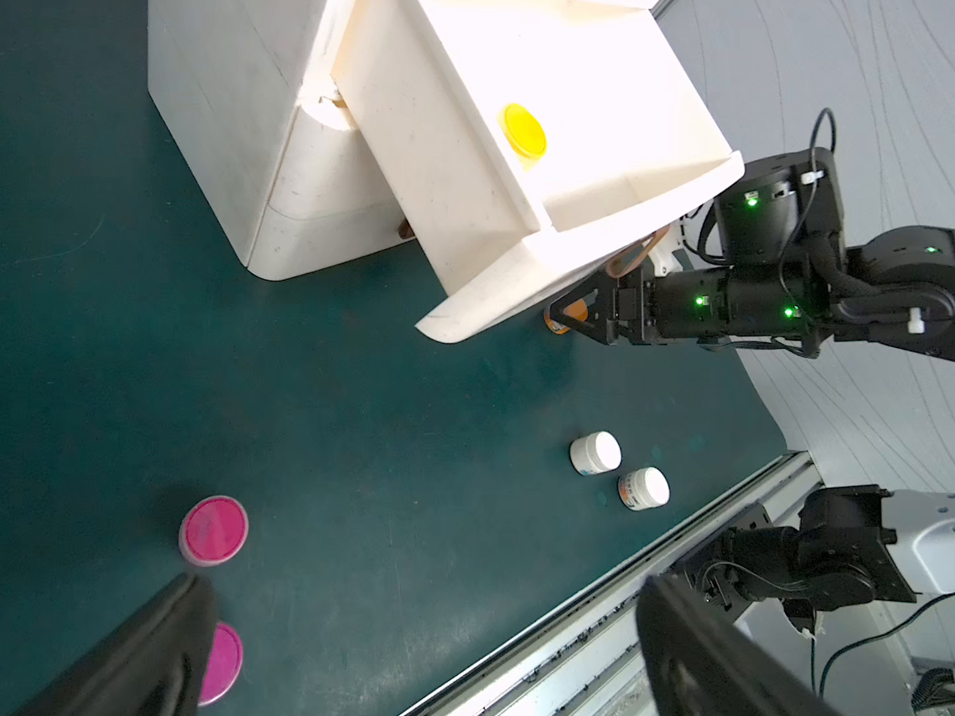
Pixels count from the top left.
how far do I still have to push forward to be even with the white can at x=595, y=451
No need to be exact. 26 cm
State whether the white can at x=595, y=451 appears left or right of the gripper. right
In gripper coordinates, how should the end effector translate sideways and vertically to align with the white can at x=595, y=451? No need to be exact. 15 cm to the right, 17 cm down
